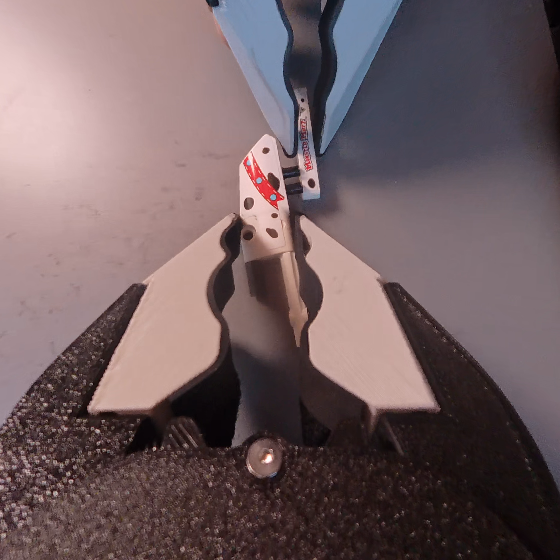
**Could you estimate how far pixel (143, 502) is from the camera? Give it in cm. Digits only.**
5.0

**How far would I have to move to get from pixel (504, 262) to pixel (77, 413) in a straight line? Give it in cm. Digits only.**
17.4

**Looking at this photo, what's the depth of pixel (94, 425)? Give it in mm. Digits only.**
62

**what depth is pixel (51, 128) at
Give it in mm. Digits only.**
155

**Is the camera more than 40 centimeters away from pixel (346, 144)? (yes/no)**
no

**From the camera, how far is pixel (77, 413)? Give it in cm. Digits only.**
6.4

